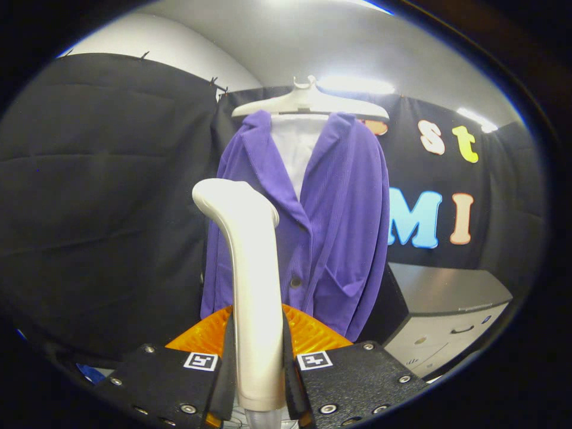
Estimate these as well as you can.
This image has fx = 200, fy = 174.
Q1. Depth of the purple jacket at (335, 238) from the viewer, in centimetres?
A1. Its depth is about 32.0 cm.

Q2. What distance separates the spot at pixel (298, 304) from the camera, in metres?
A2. That's 0.307 m.

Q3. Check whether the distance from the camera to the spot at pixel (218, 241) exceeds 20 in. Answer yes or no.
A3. no

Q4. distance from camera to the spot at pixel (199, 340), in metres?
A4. Maybe 0.072 m.

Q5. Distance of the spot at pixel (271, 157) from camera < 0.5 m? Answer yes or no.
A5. yes

